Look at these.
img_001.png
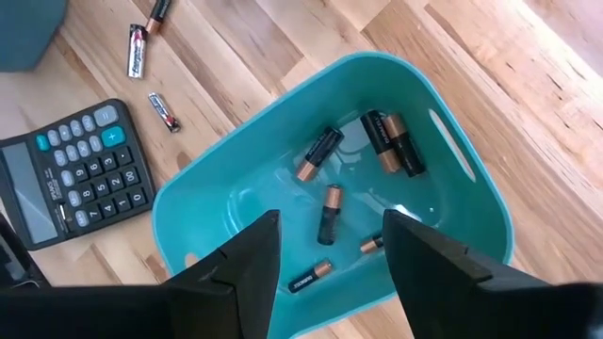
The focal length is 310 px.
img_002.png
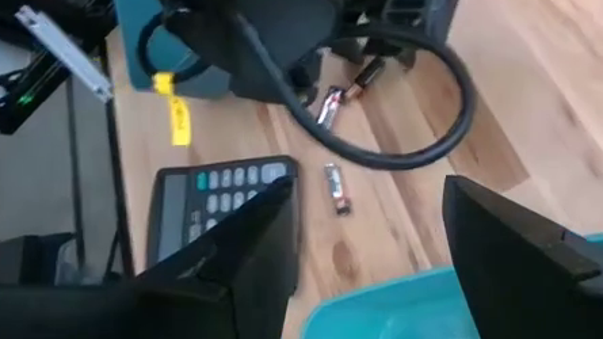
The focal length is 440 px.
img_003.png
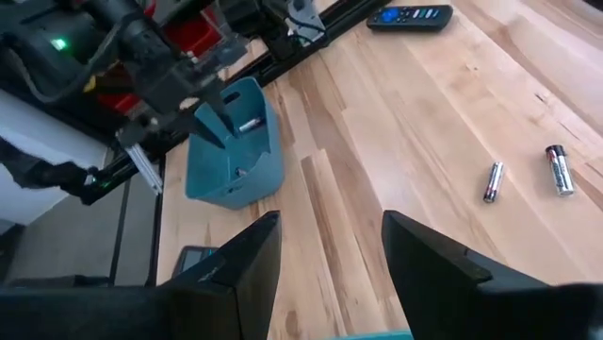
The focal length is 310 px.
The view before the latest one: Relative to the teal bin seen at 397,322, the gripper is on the left.
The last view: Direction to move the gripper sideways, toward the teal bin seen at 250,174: left.
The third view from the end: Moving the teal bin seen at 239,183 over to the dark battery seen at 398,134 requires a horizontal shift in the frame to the right.
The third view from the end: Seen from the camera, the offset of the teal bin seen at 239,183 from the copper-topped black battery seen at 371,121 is 0.109m to the left, 0.048m down and 0.045m forward.
